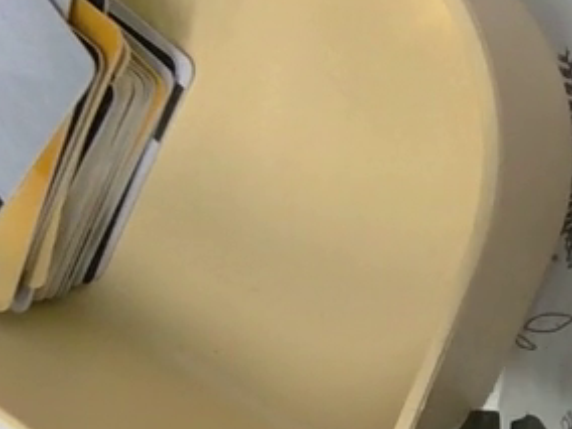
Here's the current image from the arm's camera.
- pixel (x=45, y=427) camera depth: 6.3in
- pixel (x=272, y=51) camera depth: 6.8in
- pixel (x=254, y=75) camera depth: 6.9in
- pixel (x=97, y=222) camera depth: 7.6in
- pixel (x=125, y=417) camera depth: 6.6in
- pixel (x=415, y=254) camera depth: 6.2in
